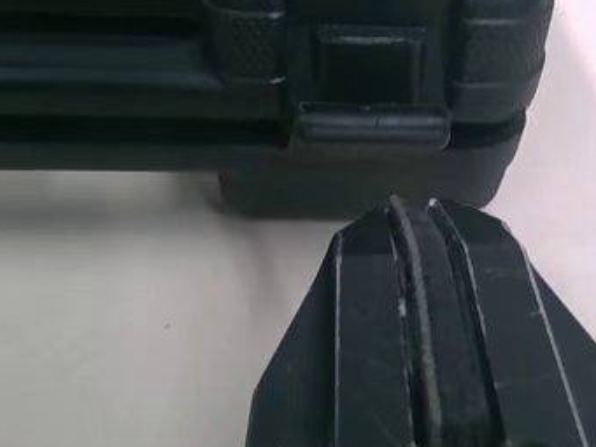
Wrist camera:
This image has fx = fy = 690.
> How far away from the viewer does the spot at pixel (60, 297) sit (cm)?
13.8cm.
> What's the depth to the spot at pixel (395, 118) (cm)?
Estimated at 12.1cm.
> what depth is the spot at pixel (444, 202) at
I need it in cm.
8.1cm, roughly.
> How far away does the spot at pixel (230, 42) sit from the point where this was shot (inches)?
Depth: 4.5in.
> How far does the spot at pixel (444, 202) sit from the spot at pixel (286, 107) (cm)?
5.0cm or so.
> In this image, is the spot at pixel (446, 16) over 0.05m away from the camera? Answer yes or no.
Yes.
